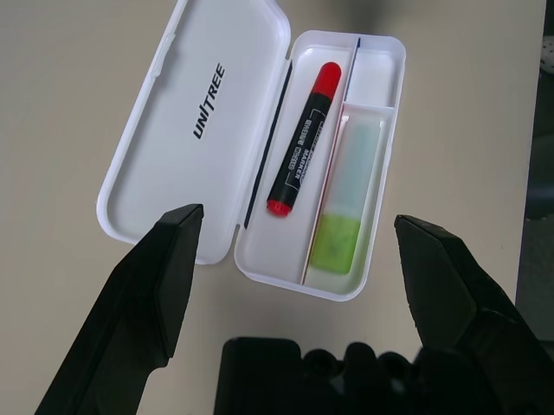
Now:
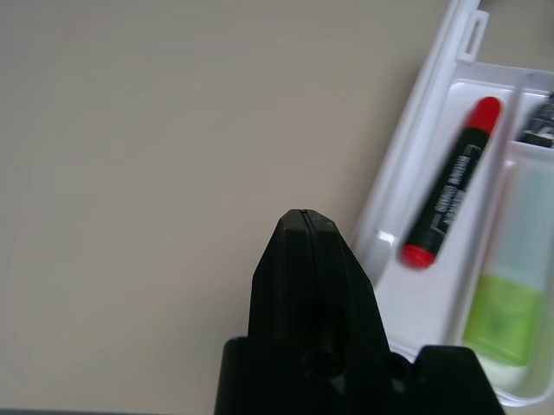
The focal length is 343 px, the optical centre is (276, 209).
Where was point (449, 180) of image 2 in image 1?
[298, 142]
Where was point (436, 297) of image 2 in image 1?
[294, 236]
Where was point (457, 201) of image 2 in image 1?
[305, 159]
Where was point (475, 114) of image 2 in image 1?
[318, 80]
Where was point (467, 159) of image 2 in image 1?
[310, 122]
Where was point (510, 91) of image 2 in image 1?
[348, 53]
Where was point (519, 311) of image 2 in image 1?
[345, 236]
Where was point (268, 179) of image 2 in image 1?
hidden
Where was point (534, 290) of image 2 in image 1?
[356, 219]
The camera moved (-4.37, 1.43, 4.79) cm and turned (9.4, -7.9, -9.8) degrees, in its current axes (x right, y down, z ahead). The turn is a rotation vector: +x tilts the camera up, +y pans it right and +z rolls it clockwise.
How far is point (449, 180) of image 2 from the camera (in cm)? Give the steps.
Same point in image 1: (298, 142)
Lens distortion: small
Without the rotation = (298, 142) rotated by (-9.4, 7.9, 9.8) degrees = (352, 207)
Shift in x = 352 - 449 = -97 px
Pixels from centre = 352 - 276 = 76 px
Depth = (focal length · move right - pixels from centre · move ahead) / shift = (343 · (-4.37) - 76 · 4.79) / (-97) = (-1498.91 - 364.04) / (-97) = -1862.95 / (-97) = 19.2 cm
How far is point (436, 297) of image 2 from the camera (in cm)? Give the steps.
Same point in image 1: (294, 236)
Lens distortion: small
Without the rotation = (294, 236) rotated by (-9.4, 7.9, 9.8) degrees = (333, 302)
Shift in x = 333 - 436 = -103 px
Pixels from centre = 333 - 276 = 57 px
Depth = (focal length · move right - pixels from centre · move ahead) / shift = (343 · (-4.37) - 57 · 4.79) / (-103) = (-1498.91 - 273.03) / (-103) = -1771.94 / (-103) = 17.2 cm
